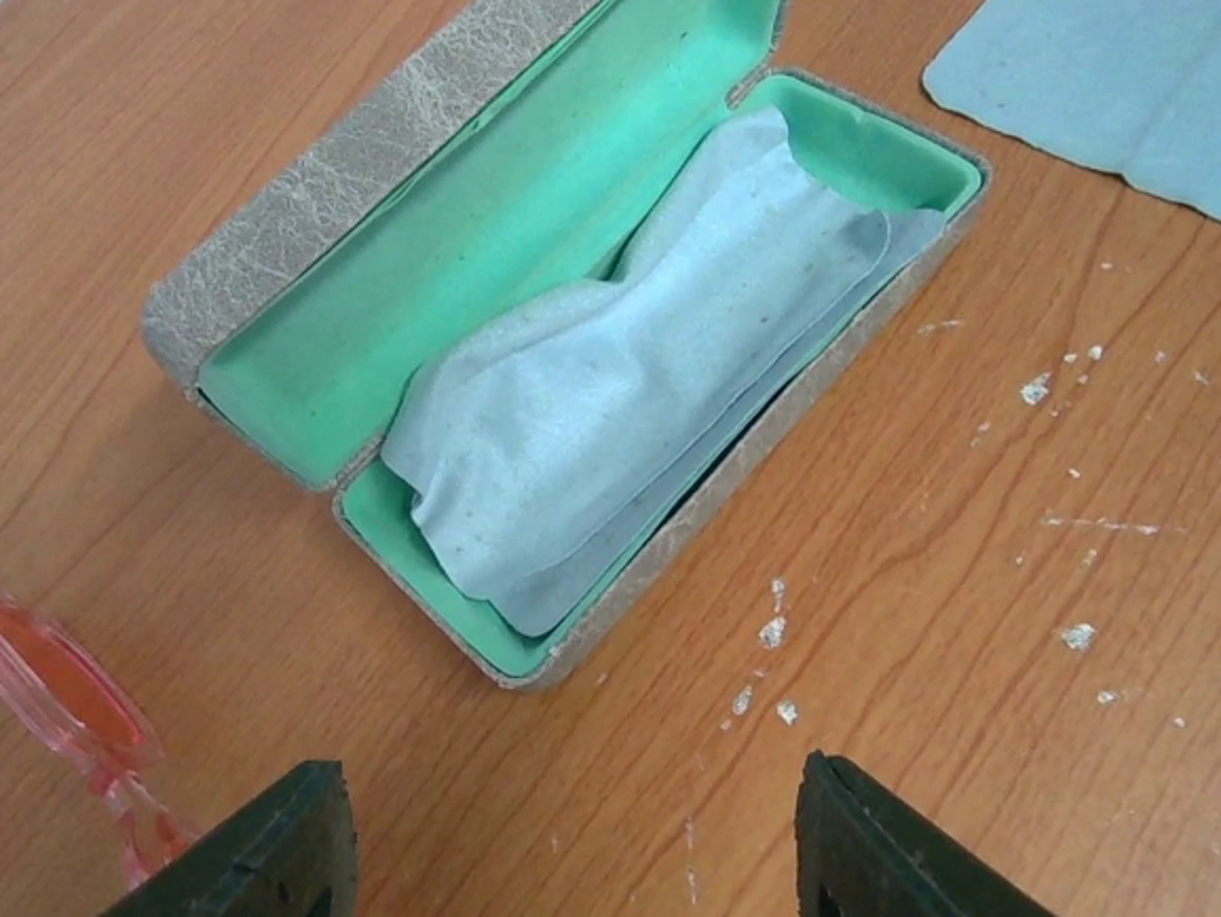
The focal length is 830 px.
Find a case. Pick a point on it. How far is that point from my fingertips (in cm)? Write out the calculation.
Where the fingertips would meet: at (571, 812), depth ≈ 9.5 cm
Case: at (497, 170), depth ≈ 17.8 cm
Ahead = object depth - fingertip depth = 17.8 - 9.5 = 8.3 cm
Right of the fingertips ≈ -1.5 cm
Down from the fingertips ≈ -10.8 cm
Total distance = √(ahead² + right² + down²) = √(8.3² + (-1.5)² + (-10.8)²) = 13.7 cm
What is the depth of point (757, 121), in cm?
19.9
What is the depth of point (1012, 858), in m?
0.152
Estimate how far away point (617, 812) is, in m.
0.167
